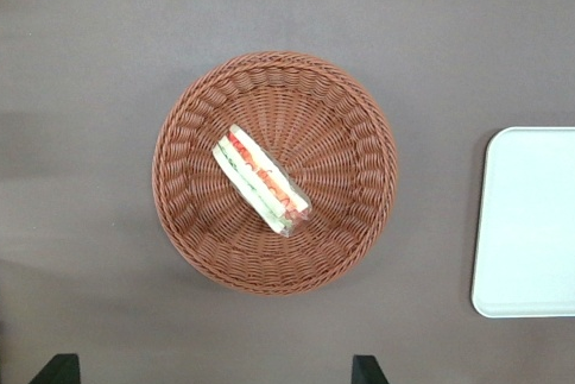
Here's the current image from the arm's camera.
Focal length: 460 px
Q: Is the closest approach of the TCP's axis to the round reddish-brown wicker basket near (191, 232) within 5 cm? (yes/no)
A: No
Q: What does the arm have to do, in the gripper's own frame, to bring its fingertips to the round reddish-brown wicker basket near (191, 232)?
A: 6.4 cm left, then 4.1 cm down, then 42.0 cm forward
